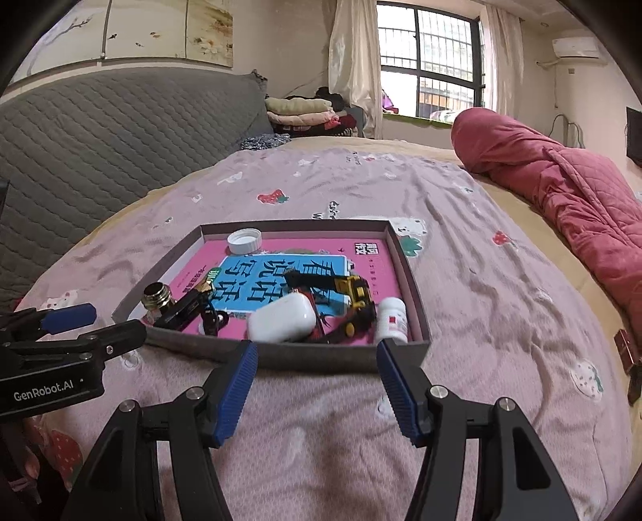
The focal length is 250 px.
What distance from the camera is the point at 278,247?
0.346 metres

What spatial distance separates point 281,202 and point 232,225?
6.37 inches

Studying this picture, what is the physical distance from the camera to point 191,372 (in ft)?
0.615

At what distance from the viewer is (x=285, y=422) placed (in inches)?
6.15

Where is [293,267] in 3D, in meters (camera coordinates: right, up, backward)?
(-0.031, 0.017, -0.301)

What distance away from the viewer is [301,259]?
0.317 metres

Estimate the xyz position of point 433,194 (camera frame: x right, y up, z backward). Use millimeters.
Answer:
(265, 201, -502)

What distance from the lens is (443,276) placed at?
0.936 ft

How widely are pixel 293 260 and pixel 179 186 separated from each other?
56.8 cm

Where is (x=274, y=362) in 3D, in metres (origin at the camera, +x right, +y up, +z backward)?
(-0.034, -0.062, -0.181)

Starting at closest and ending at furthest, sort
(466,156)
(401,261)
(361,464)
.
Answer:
(361,464) → (401,261) → (466,156)

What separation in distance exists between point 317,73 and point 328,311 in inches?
112.94

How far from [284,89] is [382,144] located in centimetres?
165.0

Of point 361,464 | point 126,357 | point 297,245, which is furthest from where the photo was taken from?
point 297,245

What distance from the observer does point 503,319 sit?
0.700 feet

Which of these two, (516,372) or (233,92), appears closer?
(516,372)

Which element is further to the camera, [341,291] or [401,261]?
[401,261]

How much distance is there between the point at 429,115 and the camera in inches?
102.02

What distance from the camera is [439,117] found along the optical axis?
8.240ft

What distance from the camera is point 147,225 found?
44.7 cm

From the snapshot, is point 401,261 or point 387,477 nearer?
point 387,477

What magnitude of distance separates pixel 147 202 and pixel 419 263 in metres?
0.734

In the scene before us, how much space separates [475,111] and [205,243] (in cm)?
104.3
